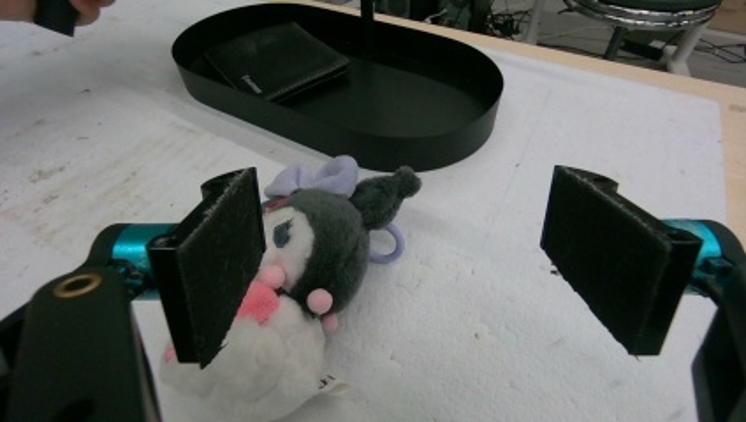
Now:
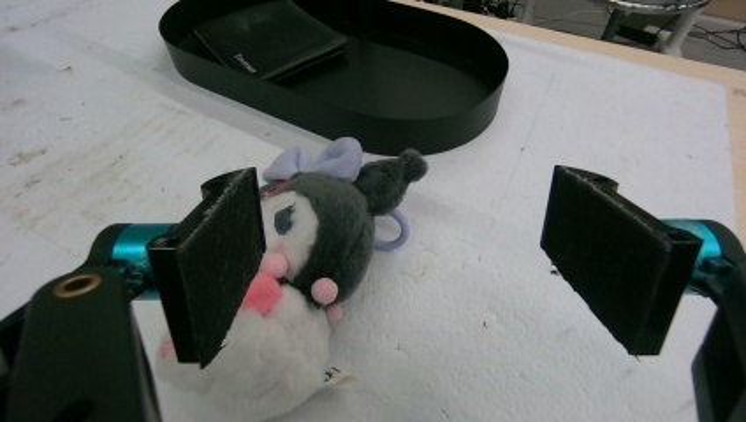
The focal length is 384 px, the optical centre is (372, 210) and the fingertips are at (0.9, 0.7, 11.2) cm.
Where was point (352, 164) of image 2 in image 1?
[348, 181]
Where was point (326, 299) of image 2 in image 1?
[321, 309]
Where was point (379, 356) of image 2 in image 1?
[373, 365]
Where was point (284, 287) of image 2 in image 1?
[281, 297]
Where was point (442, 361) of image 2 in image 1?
[434, 370]
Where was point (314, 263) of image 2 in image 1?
[310, 275]
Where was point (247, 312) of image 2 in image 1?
[244, 320]
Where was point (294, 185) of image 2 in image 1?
[293, 201]
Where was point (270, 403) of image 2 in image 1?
[265, 407]
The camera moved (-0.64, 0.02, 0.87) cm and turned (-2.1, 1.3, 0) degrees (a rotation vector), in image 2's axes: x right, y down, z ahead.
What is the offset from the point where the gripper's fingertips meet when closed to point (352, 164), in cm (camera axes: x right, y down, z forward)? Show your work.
Same point in image 1: (348, 181)
Lens distortion: small
Corrected for the turn = (348, 181) rotated by (2.1, -1.3, 0) degrees = (339, 167)
Disparity in x = 339 - 352 = -13 px
Pixels from centre = 339 - 372 = -33 px
Depth = (focal length · move right - pixels from centre · move ahead) / disparity = (384 · (-0.64) - (-33) · 0.87) / (-13) = (-245.76 - (-28.71)) / (-13) = -217.05 / (-13) = 16.7 cm
Right of the camera = (x - centre x) · depth / focal length = (352 - 372) · 16.7 / 384 = -0.9 cm
Down from the camera = (y - centre y) · depth / focal length = (164 - 210) · 16.7 / 384 = -2.0 cm
From the fingertips = (right, down, depth) - fingertips = (-0.9, -2.0, 16.7) - (0.9, 0.7, 11.2) = (-1.8, -2.7, 5.5) cm
Between the fingers? no
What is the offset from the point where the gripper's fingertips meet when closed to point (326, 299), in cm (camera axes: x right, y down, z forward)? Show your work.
Same point in image 1: (321, 309)
Lens distortion: small
Corrected for the turn = (321, 309) rotated by (2.1, -1.3, 0) degrees = (313, 294)
Disparity in x = 313 - 326 = -13 px
Pixels from centre = 313 - 372 = -59 px
Depth = (focal length · move right - pixels from centre · move ahead) / disparity = (384 · (-0.64) - (-59) · 0.87) / (-13) = (-245.76 - (-51.33)) / (-13) = -194.43 / (-13) = 15.0 cm
Right of the camera = (x - centre x) · depth / focal length = (326 - 372) · 15.0 / 384 = -1.8 cm
Down from the camera = (y - centre y) · depth / focal length = (299 - 210) · 15.0 / 384 = 3.5 cm
From the fingertips = (right, down, depth) - fingertips = (-1.8, 3.5, 15.0) - (0.9, 0.7, 11.2) = (-2.7, 2.8, 3.8) cm
Between the fingers? no
